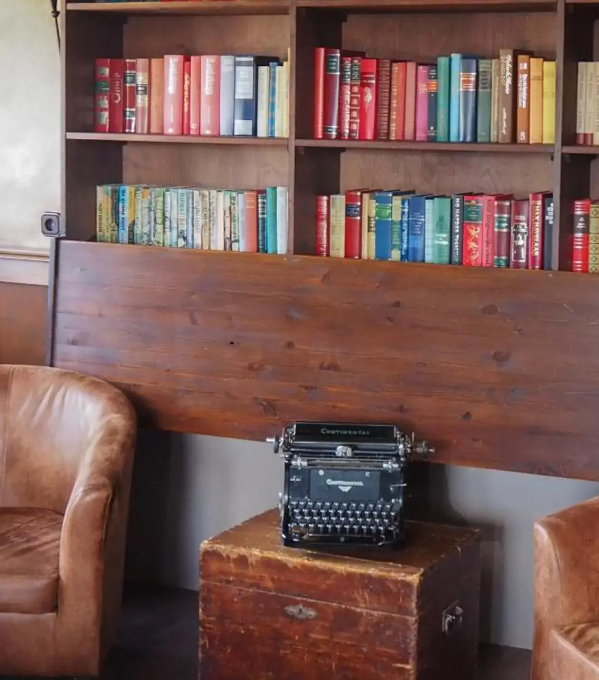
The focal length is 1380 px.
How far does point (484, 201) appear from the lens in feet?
12.1

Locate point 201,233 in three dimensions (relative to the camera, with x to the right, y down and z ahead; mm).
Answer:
(-287, -316, 4071)

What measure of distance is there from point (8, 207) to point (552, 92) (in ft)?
6.34

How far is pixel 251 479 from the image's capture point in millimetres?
4275

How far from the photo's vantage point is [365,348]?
3.76 m

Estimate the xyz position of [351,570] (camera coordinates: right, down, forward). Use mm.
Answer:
(121, 524, 3178)

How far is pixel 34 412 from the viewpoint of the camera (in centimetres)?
396

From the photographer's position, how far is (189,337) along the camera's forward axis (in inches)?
157

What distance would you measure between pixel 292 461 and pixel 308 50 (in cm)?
118

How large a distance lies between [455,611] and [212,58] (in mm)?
1713

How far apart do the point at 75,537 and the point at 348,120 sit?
1343mm

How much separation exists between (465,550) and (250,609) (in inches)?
21.4

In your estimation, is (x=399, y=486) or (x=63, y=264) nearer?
(x=399, y=486)

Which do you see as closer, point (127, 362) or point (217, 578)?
point (217, 578)

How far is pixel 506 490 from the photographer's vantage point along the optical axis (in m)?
3.92

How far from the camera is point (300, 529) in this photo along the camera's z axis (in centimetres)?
332

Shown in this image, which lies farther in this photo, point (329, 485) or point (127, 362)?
point (127, 362)

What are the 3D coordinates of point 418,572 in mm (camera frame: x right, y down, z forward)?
(268, 524, 3135)

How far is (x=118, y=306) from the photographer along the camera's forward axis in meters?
4.10

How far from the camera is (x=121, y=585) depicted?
3.76 metres

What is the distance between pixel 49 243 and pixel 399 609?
1.92 m
